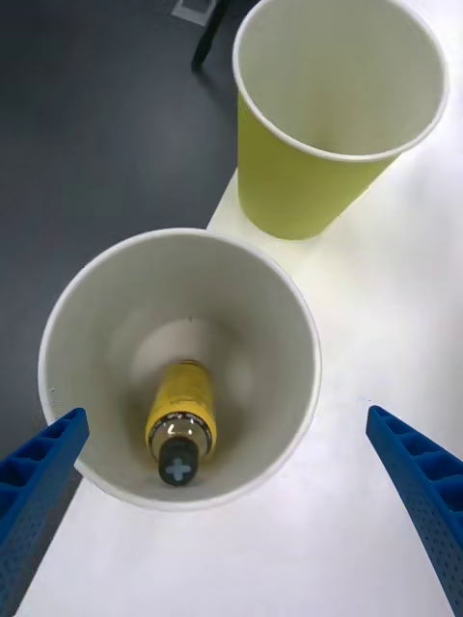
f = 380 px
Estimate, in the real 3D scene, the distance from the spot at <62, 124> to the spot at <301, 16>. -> That's roughly 1297 mm.
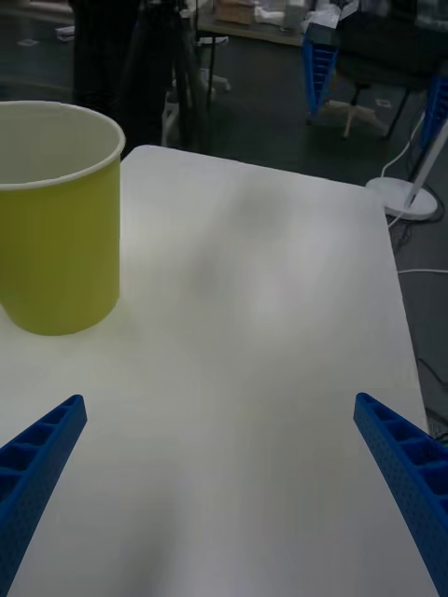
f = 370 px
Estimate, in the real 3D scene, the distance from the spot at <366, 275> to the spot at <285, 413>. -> That's roughly 322 mm.
